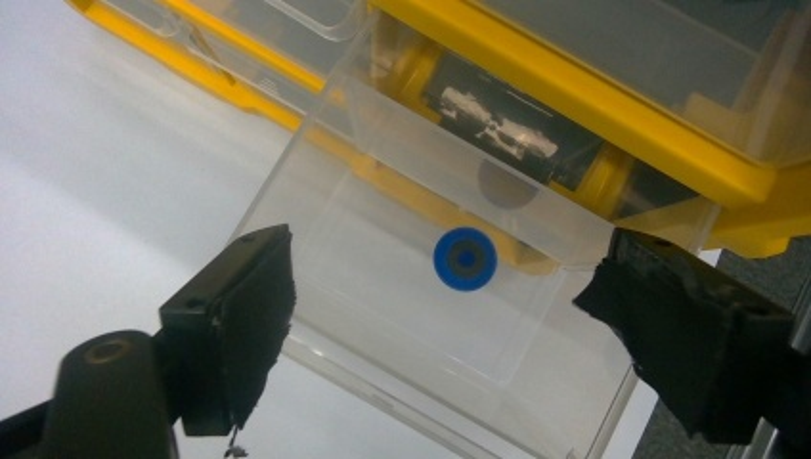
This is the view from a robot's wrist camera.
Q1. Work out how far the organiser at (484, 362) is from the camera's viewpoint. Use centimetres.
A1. 30.8 cm.

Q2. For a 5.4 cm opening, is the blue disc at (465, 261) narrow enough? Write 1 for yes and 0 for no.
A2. 1

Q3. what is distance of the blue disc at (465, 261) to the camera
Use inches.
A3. 7.4 in.

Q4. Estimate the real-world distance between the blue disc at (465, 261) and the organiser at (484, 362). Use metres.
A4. 0.150 m.

